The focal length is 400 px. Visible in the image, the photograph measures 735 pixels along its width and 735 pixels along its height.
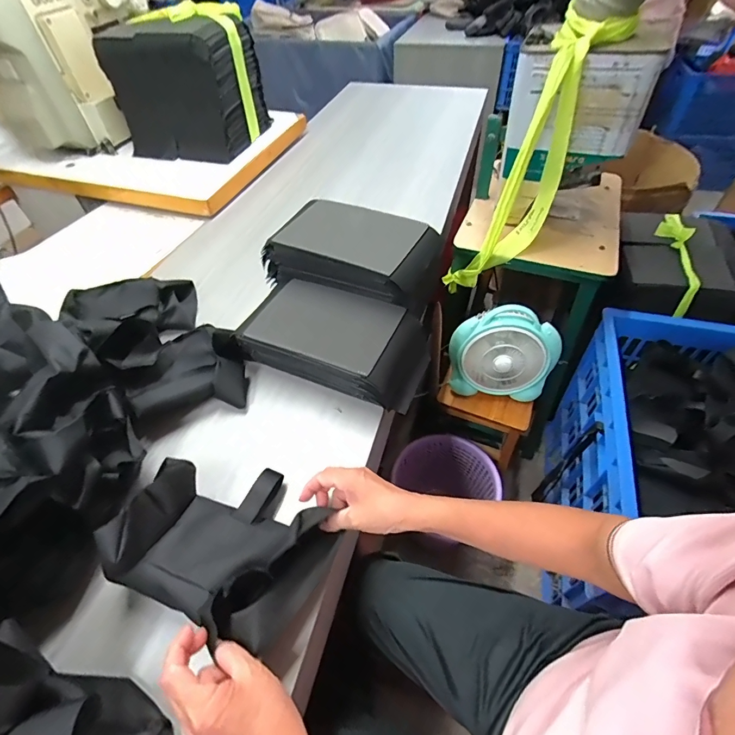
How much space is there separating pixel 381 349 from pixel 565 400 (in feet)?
2.596

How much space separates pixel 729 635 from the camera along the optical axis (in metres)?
0.213

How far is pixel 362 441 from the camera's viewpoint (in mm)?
675

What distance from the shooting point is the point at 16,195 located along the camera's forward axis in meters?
1.231

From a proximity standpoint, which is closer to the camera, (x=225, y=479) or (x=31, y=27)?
(x=225, y=479)

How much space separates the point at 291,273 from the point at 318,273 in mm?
62

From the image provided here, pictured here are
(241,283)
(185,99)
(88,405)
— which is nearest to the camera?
(88,405)

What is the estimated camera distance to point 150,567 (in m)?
0.422

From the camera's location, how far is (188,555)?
436 mm

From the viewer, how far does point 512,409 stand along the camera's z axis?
3.169 feet

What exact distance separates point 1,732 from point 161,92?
47.75 inches

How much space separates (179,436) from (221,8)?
1.064 m

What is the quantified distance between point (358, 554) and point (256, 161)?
3.455 feet

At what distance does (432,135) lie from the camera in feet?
3.926

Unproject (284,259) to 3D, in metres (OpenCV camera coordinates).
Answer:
(-0.140, -0.182, 0.672)

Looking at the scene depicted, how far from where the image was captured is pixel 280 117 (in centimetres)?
125.5

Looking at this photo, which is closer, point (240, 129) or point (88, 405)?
point (88, 405)

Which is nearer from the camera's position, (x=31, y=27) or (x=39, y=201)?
(x=31, y=27)

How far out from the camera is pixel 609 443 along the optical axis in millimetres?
783

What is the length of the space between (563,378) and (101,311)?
107.6 cm

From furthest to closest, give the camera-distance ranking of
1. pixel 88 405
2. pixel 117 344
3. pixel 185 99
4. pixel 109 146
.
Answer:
pixel 109 146 → pixel 185 99 → pixel 117 344 → pixel 88 405

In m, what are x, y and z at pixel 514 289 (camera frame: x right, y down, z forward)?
(0.508, -0.271, 1.385)

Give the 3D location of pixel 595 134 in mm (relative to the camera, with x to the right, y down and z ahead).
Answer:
(414, -425, 727)
